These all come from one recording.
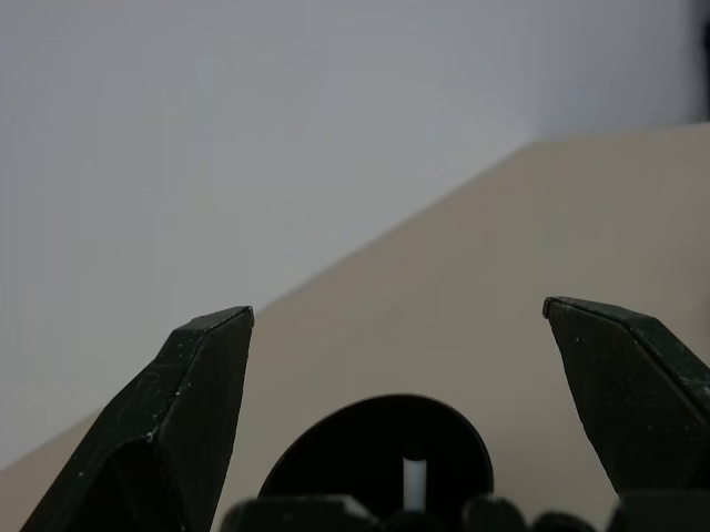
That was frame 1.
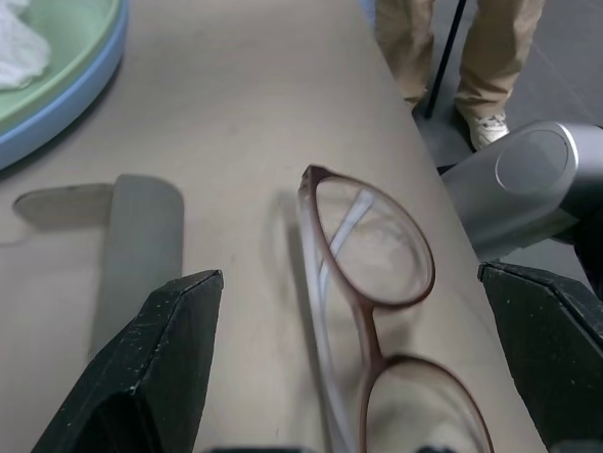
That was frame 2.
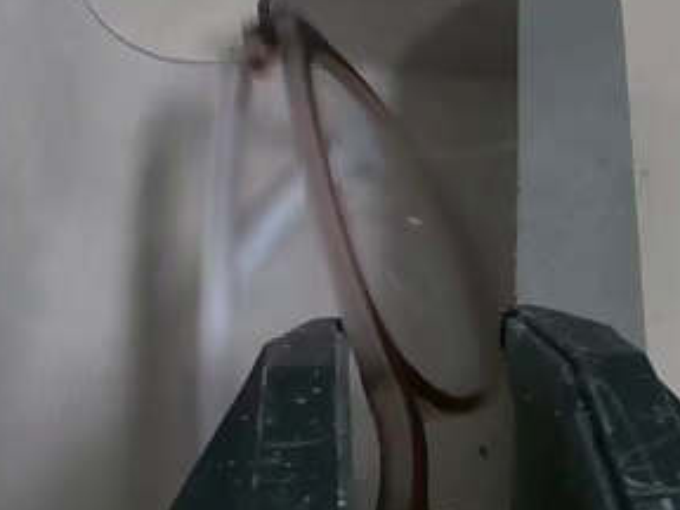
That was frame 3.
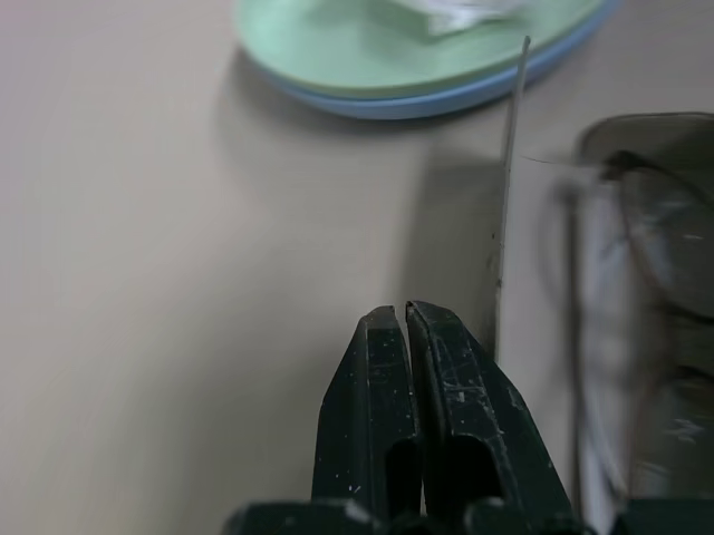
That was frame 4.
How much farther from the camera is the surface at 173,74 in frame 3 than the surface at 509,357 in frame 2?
6.5 cm

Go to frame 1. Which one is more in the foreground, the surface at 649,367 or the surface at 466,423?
the surface at 649,367

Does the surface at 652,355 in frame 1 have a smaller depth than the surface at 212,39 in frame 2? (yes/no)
yes

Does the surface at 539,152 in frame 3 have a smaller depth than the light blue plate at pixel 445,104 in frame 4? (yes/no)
yes

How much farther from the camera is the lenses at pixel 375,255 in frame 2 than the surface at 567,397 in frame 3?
6.4 cm

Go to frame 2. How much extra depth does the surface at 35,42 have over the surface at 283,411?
approx. 7.7 cm

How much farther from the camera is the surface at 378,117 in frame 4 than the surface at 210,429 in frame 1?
11.5 cm

